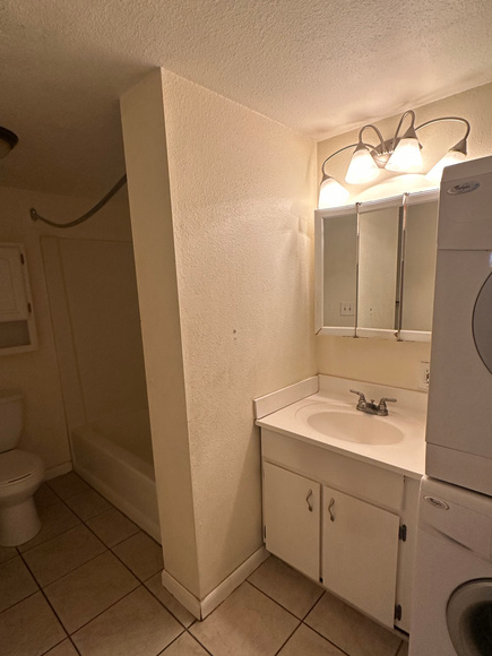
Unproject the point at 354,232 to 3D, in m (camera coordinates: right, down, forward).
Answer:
(0.53, -0.45, 1.68)

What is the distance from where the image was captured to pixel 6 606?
145 centimetres

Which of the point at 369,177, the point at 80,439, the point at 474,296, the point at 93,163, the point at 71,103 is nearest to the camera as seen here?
the point at 474,296

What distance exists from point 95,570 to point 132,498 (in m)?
0.42

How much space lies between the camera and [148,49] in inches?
42.7

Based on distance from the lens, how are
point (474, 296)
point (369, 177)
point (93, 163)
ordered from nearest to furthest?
point (474, 296), point (369, 177), point (93, 163)

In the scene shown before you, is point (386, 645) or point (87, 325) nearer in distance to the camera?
point (386, 645)

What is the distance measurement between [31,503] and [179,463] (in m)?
1.26

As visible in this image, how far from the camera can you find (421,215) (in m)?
1.48

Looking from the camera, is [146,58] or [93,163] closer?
[146,58]

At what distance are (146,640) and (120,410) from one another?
1.86 meters

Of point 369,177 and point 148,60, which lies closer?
point 148,60

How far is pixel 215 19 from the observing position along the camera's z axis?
3.25 ft

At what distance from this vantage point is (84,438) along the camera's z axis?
2398mm

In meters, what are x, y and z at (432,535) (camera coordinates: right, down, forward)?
(0.53, 0.59, 0.92)

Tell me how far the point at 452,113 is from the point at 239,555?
219cm

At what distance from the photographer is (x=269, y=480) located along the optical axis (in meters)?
1.58

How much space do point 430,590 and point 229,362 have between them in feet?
3.28

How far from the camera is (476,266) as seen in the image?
0.86 meters

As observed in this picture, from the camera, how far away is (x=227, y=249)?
140cm

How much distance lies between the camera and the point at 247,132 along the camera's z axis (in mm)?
1464

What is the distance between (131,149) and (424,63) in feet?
3.53

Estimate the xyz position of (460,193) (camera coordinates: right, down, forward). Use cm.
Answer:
(54, -33, 87)
